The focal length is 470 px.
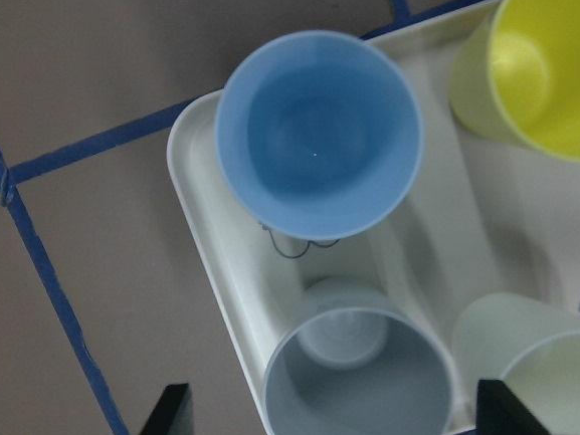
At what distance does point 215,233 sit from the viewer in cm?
25.2

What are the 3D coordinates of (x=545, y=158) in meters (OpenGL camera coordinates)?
(0.131, 0.030, -0.238)

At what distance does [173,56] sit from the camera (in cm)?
24.3

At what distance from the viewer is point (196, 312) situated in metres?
0.260

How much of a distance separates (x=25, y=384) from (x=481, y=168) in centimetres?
28.2

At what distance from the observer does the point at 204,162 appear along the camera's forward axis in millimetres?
247

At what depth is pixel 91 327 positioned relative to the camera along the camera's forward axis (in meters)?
0.264

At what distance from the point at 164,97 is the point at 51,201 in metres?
0.083

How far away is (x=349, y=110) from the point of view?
0.743ft

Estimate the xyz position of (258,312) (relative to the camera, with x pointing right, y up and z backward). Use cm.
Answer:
(-1.7, -5.3, -25.8)

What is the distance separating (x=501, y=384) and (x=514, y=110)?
144 mm

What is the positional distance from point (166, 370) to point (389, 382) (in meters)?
0.126

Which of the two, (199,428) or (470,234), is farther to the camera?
(199,428)

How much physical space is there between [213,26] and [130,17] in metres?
0.043

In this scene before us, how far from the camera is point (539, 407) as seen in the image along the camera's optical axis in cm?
19.0

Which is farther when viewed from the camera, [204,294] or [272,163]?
[204,294]

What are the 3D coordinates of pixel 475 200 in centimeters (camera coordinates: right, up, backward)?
(9.7, 0.9, -24.3)

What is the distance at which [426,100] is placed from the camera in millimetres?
236

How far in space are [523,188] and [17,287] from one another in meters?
0.279

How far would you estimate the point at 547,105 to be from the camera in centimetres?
22.2

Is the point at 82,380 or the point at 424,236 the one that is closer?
the point at 424,236
